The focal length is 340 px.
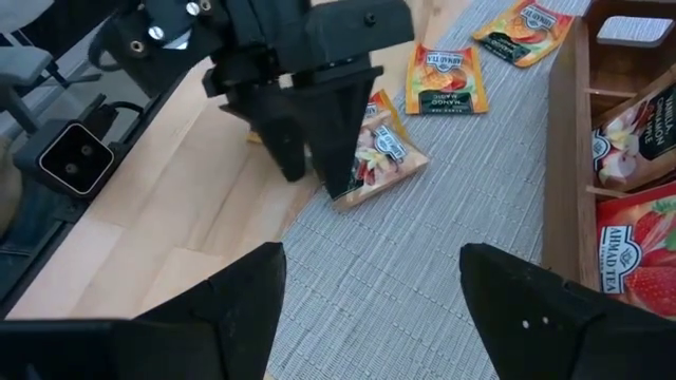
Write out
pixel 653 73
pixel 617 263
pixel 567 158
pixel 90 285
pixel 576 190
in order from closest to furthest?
pixel 617 263 < pixel 576 190 < pixel 567 158 < pixel 90 285 < pixel 653 73

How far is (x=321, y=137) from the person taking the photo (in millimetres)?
198

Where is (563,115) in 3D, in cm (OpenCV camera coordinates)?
(15.0, -5.1, 22.8)

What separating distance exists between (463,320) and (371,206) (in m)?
0.092

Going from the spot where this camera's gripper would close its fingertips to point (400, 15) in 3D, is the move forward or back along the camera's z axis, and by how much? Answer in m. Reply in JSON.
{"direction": "forward", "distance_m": 0.040}

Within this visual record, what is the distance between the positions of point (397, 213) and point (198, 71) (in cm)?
26.2

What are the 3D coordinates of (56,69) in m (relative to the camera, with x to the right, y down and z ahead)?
(-1.519, -0.654, 1.799)

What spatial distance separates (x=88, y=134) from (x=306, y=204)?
0.181 m

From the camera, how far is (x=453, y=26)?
337 millimetres

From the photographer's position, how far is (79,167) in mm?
258

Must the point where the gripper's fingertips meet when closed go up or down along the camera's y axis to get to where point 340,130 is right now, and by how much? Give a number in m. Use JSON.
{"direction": "up", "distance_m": 0.054}

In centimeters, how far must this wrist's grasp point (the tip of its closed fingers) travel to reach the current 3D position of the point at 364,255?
11.5

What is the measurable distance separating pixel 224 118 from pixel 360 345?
225mm

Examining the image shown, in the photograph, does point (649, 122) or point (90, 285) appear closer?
point (649, 122)

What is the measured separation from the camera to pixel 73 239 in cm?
25.6

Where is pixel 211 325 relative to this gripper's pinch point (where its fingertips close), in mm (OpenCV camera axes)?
(-32, 4, -53)

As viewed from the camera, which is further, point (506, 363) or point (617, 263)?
point (617, 263)

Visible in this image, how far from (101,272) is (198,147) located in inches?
4.69

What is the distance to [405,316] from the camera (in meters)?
0.198

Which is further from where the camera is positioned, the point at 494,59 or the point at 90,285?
the point at 494,59

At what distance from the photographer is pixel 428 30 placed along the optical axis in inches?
13.35

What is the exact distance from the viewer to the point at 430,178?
24.6 cm

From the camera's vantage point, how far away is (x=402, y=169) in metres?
0.245

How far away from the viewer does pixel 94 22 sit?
1.907 m

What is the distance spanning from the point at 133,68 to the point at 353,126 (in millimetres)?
115

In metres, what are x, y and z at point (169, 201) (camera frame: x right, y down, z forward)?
(-0.134, 0.007, 0.265)

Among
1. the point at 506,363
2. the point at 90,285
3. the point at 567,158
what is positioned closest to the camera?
the point at 506,363
